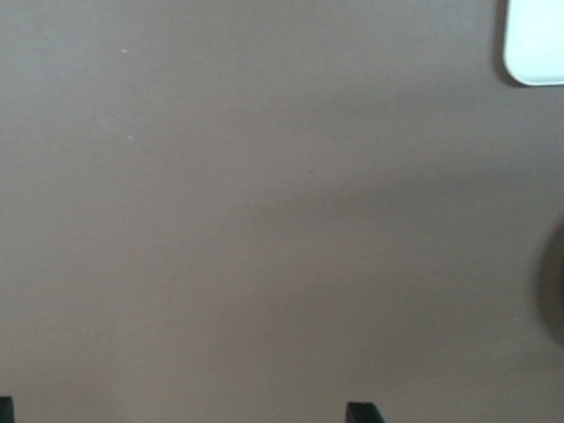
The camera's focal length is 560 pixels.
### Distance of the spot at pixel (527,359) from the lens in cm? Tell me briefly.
The spot at pixel (527,359) appears at a camera distance of 69.5 centimetres.

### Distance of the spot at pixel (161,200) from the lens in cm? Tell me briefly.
The spot at pixel (161,200) appears at a camera distance of 58.5 centimetres.

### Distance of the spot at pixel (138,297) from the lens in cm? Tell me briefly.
The spot at pixel (138,297) appears at a camera distance of 60.7 centimetres.

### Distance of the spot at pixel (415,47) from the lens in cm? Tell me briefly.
The spot at pixel (415,47) appears at a camera distance of 58.6 centimetres.

